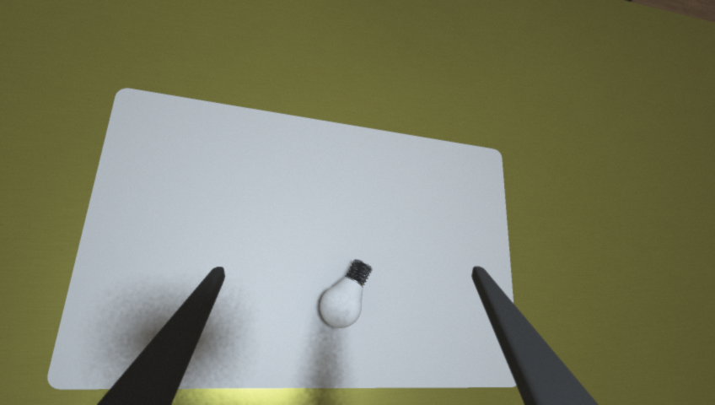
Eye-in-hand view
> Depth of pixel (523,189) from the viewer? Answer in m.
0.608
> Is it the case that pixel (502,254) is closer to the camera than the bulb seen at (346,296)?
No.
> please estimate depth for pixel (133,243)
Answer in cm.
43.9
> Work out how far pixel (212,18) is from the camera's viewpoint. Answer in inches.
21.4
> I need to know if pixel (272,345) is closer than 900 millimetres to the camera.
Yes.
